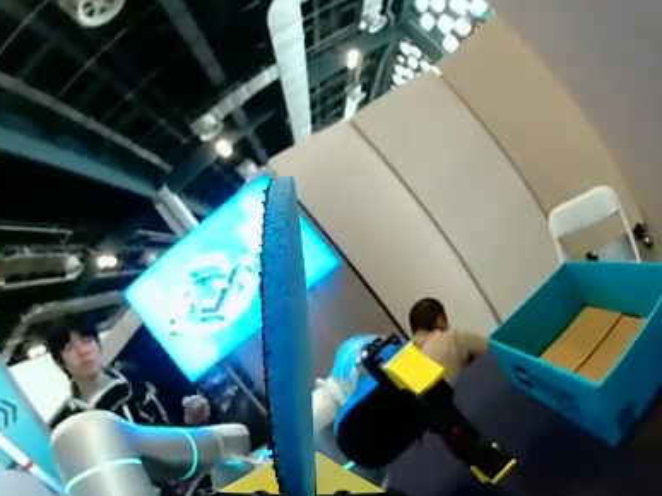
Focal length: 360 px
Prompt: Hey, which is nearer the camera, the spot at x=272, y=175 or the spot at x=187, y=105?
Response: The spot at x=272, y=175

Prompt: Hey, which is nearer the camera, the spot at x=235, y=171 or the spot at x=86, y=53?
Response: The spot at x=86, y=53

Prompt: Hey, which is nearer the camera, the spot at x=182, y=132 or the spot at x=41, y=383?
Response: The spot at x=41, y=383

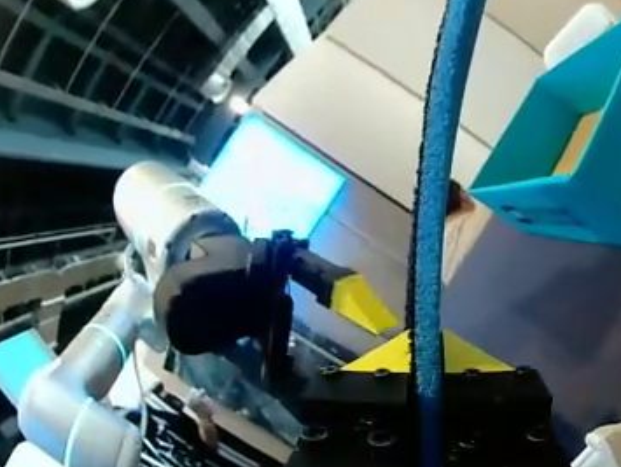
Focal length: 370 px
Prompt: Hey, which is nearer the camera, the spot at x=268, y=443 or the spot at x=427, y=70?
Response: The spot at x=427, y=70

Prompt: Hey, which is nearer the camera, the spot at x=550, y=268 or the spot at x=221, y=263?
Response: The spot at x=221, y=263

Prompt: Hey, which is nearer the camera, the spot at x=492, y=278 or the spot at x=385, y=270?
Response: The spot at x=492, y=278

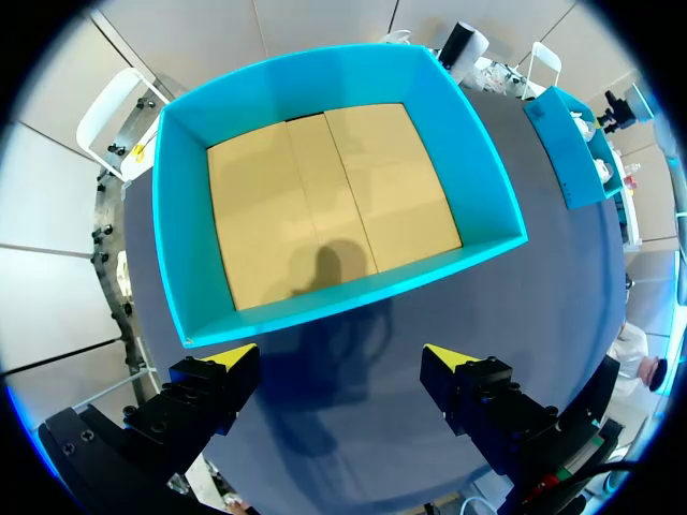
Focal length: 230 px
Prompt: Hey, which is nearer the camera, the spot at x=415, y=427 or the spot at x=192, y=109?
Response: The spot at x=192, y=109

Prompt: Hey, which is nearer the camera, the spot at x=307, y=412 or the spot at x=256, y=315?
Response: The spot at x=256, y=315

